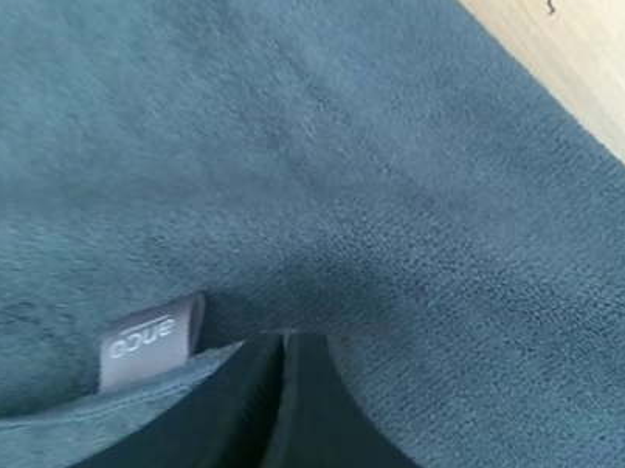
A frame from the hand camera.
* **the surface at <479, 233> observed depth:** 7 inches
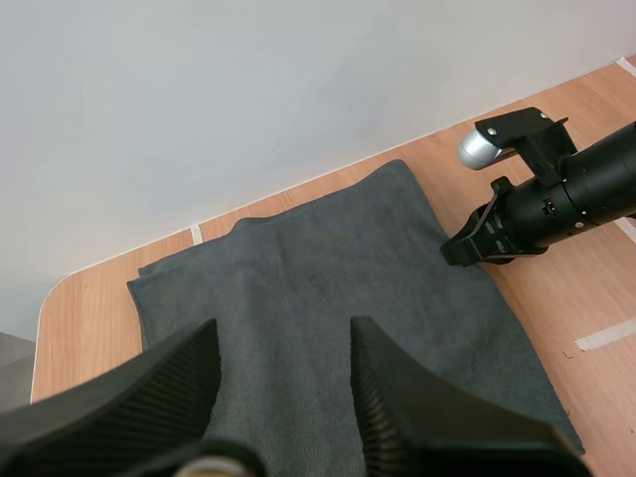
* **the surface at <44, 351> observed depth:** 18 inches
